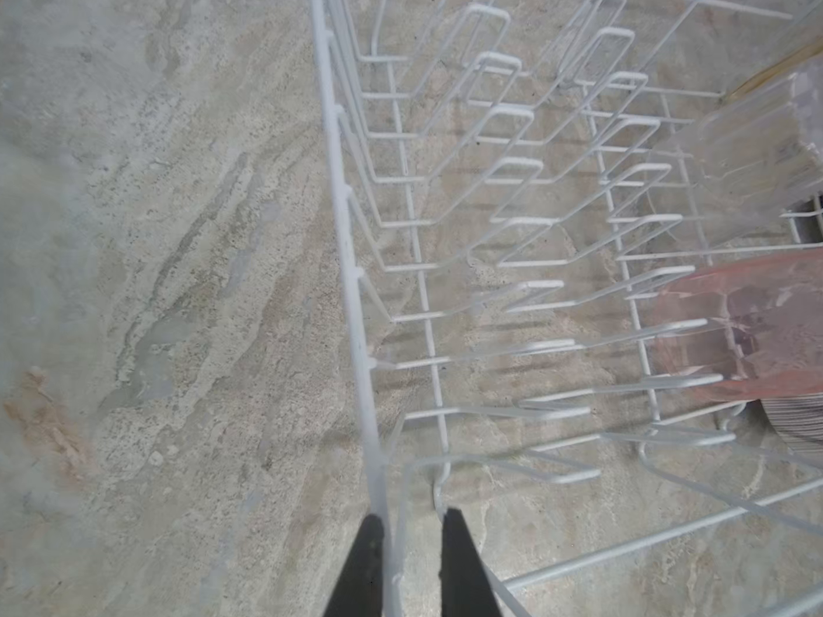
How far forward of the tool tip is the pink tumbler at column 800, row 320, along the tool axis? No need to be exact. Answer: ~0.10 m
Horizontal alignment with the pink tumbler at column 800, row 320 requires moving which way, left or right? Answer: right
